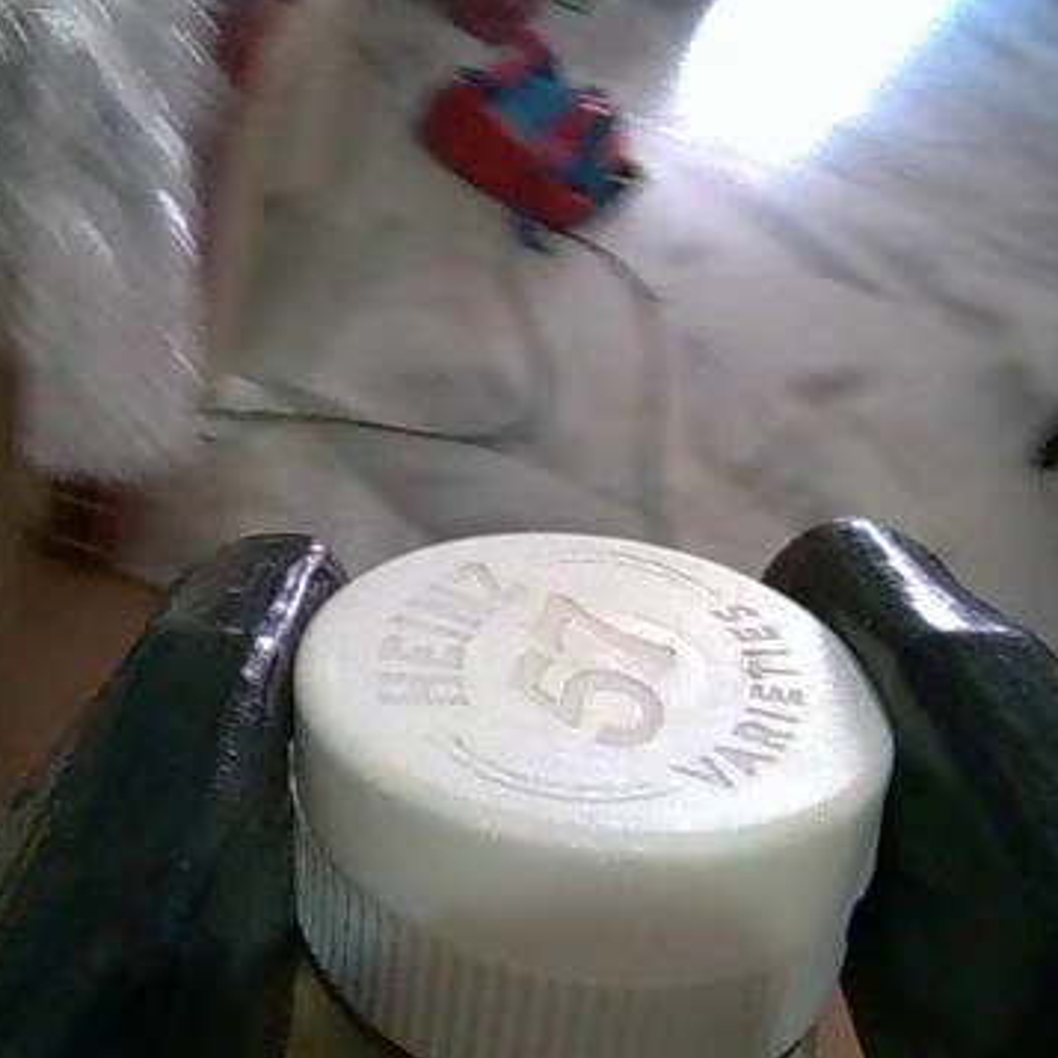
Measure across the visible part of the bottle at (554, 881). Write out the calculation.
Physical size ≈ 3.4 cm
Edge pixels: (297, 881), (866, 881)
Size in the image = 866 − 297 = 569 px
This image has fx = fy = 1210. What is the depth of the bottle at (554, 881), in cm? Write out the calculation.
Distance = focal length × physical size ÷ size in the image = 1210 × 3.4 ÷ 569 = 7.2 cm
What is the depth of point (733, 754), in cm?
7.0
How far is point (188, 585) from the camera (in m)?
0.087
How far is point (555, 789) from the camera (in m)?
0.066
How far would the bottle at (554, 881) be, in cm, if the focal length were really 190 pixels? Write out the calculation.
Distance = focal length × physical size ÷ size in the image = 190 × 3.4 ÷ 569 = 1.1 cm
